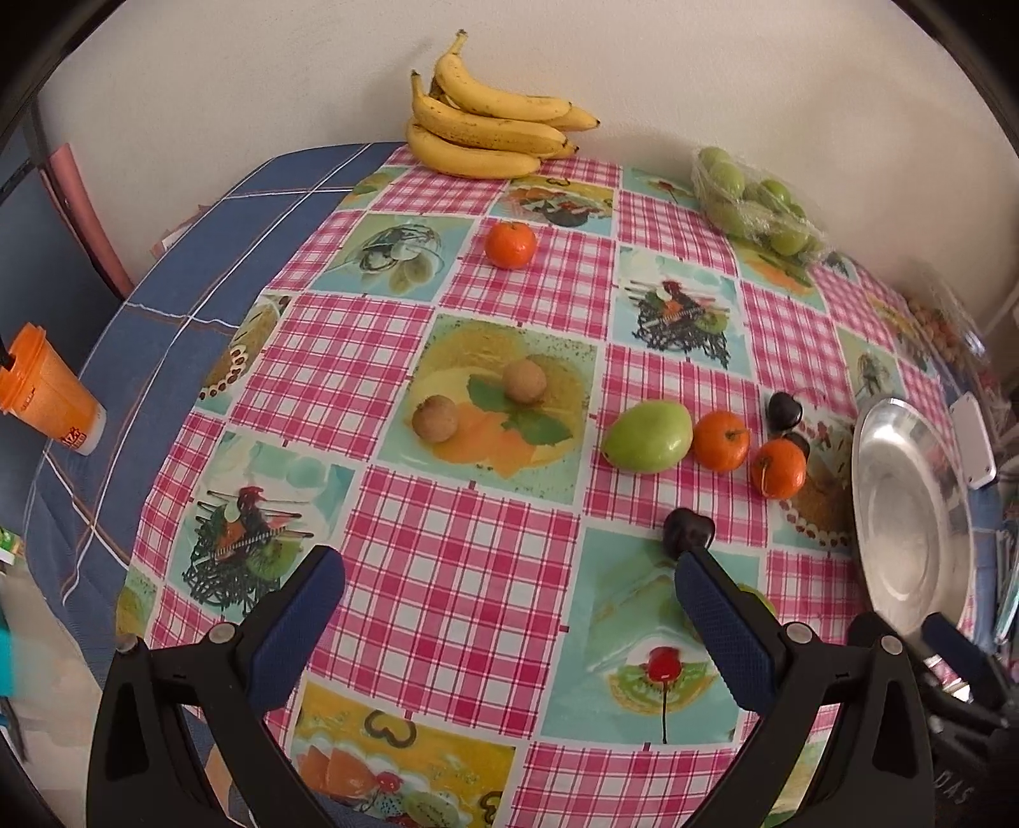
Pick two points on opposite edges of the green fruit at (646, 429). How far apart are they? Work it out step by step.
Real span ≈ 3.8 cm
Edges: (646, 400), (646, 472)
Span in pixels = 472 - 400 = 72 px
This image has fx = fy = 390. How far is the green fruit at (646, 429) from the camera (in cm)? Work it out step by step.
Depth = focal length × real span / span in pixels = 390 × 3.8 / 72 = 20.6 cm
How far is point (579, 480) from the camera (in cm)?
21.4
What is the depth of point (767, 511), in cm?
20.6
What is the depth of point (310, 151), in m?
0.44
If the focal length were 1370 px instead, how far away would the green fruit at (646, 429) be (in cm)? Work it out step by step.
Depth = focal length × real span / span in pixels = 1370 × 3.8 / 72 = 72.3 cm
